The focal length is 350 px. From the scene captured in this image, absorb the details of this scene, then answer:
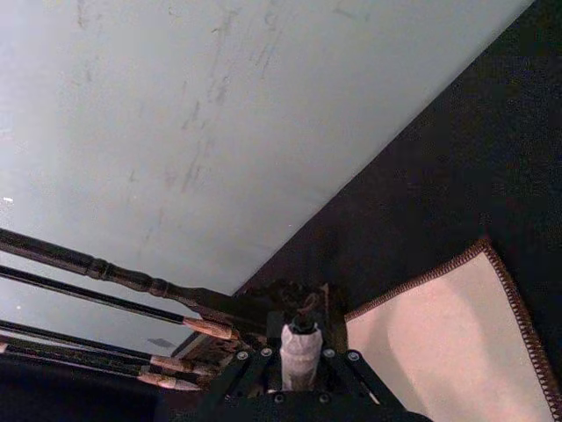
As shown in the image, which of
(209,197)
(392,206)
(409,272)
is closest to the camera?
(409,272)

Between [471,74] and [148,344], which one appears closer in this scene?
[471,74]

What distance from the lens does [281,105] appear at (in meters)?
0.32

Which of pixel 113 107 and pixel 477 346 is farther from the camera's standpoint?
pixel 113 107

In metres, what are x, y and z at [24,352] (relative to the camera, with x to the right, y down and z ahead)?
(-0.268, 0.148, 0.361)

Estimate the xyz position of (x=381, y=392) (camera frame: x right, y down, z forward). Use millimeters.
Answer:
(37, 66, 125)

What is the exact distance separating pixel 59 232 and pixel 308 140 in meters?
0.41

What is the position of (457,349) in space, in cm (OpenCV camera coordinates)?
(10.4, 8.1, 20.0)

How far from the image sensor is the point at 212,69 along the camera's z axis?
0.30 metres

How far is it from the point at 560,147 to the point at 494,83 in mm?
79

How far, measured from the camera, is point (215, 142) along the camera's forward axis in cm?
36.2

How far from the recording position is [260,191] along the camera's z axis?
0.42 meters

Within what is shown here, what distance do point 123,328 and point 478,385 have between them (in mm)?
820

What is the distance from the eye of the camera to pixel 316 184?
0.40m

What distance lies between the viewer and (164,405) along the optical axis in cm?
83.2

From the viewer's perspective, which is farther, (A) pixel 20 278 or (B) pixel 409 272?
(B) pixel 409 272

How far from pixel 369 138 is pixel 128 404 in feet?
3.34

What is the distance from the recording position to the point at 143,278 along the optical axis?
0.23 metres

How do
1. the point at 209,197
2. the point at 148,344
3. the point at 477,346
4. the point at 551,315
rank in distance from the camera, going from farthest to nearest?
the point at 148,344, the point at 209,197, the point at 477,346, the point at 551,315

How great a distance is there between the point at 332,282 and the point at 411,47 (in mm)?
220

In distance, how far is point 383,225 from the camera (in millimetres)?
303

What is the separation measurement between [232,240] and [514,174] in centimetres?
36.9

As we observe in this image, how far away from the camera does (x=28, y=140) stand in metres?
0.37
